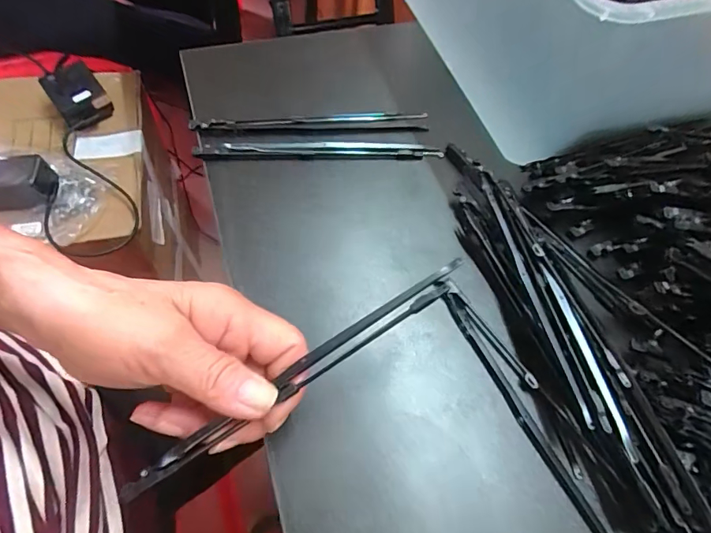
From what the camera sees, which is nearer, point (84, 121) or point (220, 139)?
point (220, 139)

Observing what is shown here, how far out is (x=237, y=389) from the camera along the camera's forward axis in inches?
7.83

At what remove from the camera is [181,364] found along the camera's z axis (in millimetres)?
191

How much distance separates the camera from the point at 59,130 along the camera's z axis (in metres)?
0.68

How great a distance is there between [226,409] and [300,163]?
0.678 feet

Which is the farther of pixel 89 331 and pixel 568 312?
pixel 568 312

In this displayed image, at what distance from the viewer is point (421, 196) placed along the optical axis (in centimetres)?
34.5

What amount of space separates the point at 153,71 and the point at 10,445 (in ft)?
2.79

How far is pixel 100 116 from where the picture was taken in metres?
0.69

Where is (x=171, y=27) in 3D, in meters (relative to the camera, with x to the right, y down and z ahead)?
(-0.335, -0.437, 0.808)

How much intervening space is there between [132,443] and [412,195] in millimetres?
318

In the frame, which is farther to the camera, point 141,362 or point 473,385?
point 473,385

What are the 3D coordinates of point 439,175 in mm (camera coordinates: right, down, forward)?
(67, -72, 354)

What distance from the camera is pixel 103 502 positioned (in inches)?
11.49

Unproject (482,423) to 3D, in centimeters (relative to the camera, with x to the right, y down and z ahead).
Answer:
(7.3, 9.1, 26.0)

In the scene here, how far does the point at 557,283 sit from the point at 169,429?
0.23m

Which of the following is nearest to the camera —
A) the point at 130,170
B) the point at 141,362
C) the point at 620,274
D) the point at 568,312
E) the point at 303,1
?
the point at 141,362

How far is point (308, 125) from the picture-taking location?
359 mm

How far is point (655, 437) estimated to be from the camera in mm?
234

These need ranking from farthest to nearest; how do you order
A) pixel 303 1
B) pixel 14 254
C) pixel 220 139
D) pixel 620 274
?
pixel 303 1
pixel 220 139
pixel 620 274
pixel 14 254

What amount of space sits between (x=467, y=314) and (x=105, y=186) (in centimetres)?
57.5

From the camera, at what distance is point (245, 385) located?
0.20m

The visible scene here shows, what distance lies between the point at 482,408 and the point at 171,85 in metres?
0.92
